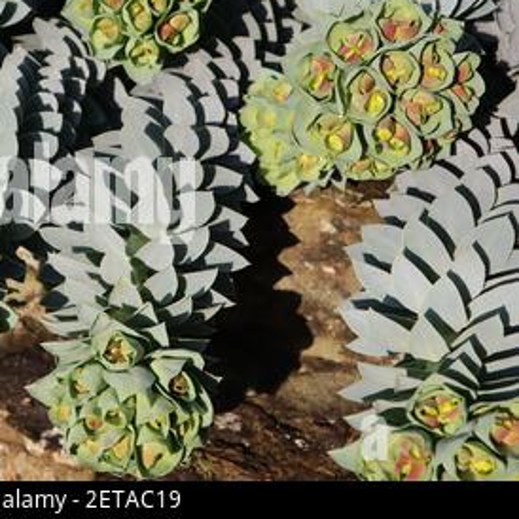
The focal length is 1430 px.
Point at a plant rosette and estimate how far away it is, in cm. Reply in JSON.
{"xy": [364, 99], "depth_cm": 49.7}
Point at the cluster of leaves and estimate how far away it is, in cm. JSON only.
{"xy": [146, 277], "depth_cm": 51.4}
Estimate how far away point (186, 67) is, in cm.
56.5
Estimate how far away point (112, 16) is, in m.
0.535
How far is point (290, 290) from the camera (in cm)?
60.6
